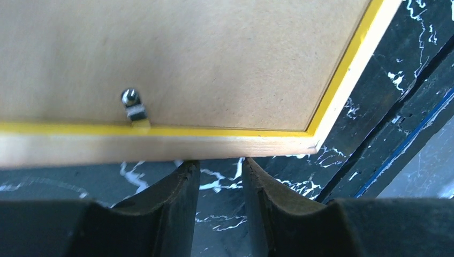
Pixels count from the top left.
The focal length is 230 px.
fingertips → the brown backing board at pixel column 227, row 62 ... 0.061 m
